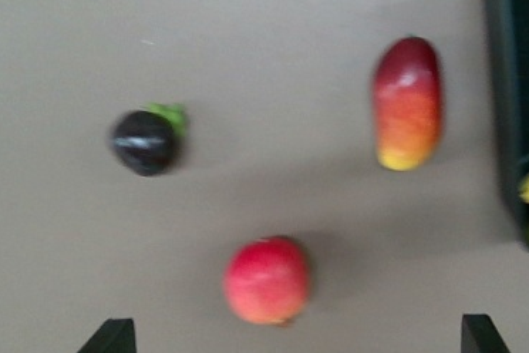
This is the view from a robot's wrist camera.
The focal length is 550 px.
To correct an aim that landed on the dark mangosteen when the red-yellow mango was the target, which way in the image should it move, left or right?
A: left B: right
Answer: B
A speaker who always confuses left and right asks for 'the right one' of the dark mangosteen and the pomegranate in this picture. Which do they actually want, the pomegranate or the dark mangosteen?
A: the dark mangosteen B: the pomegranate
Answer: A
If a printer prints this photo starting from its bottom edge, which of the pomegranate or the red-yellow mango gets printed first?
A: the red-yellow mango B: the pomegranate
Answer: B
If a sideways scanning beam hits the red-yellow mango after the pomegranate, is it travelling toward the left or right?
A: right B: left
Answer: A
